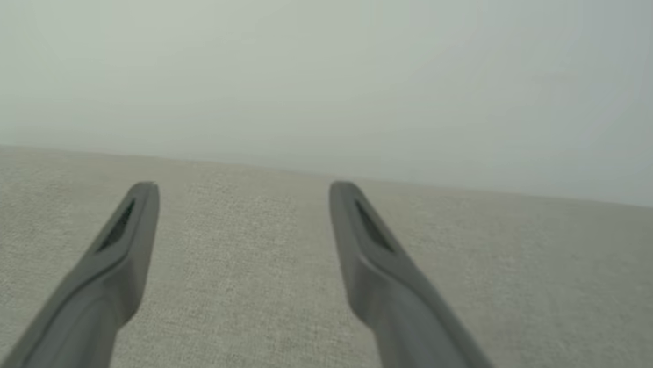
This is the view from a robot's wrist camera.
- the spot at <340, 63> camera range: 60.8 centimeters
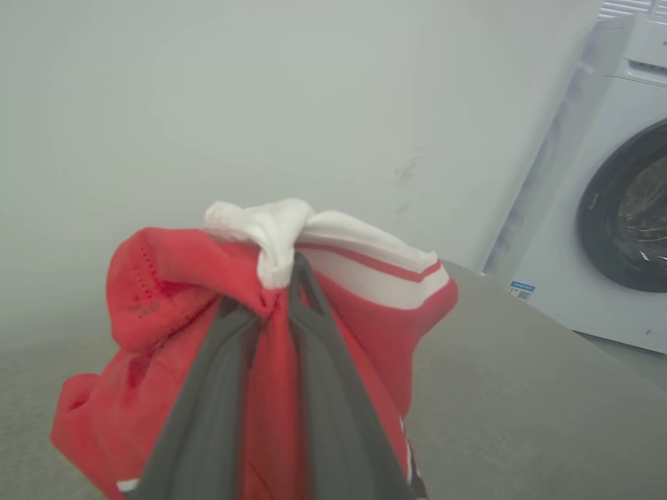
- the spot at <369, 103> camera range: 63.4 centimeters
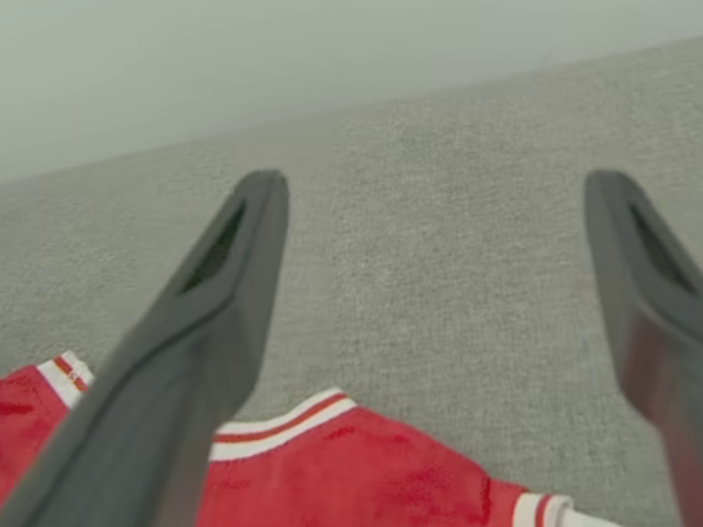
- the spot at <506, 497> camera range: 23.7 centimeters
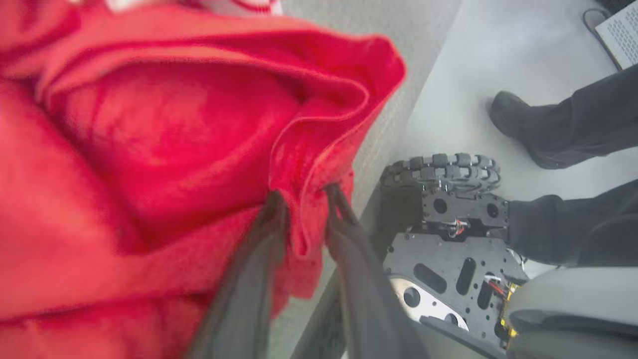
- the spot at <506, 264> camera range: 45.8 centimeters
